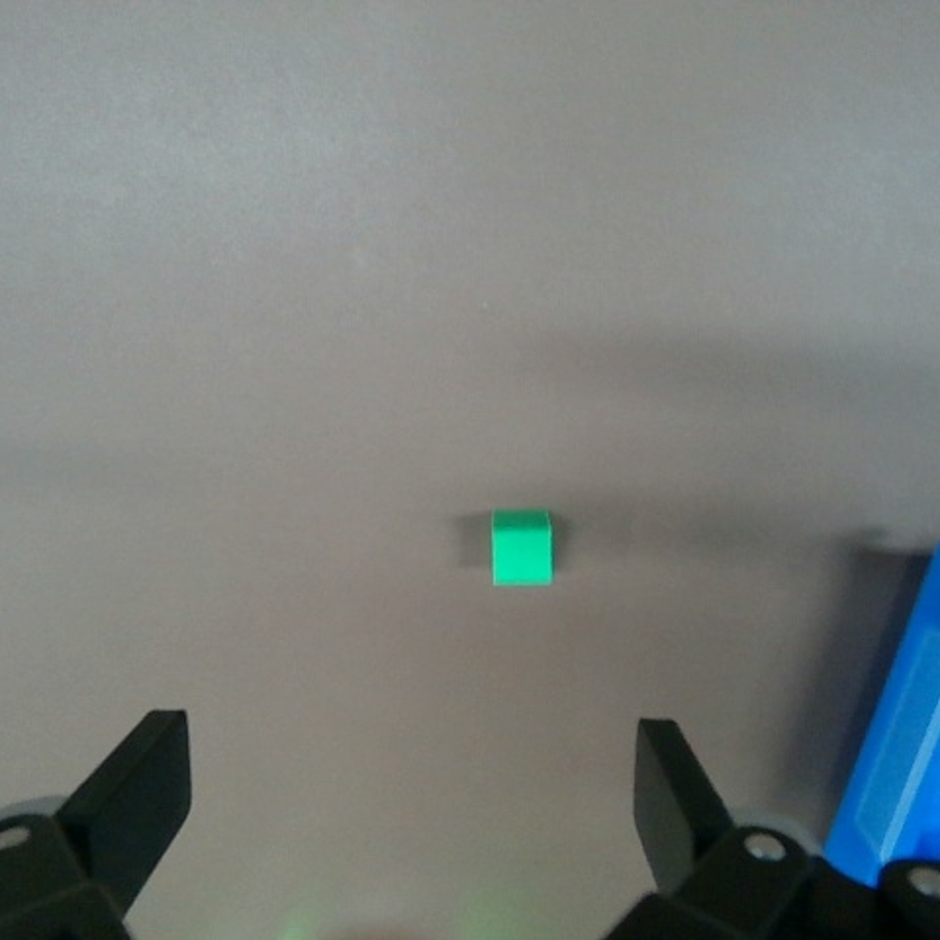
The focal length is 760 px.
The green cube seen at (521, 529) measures 0.03 m across.
